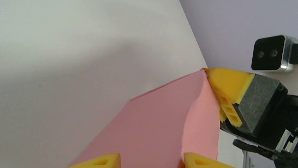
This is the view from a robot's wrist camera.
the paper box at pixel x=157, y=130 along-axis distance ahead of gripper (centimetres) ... 3.6
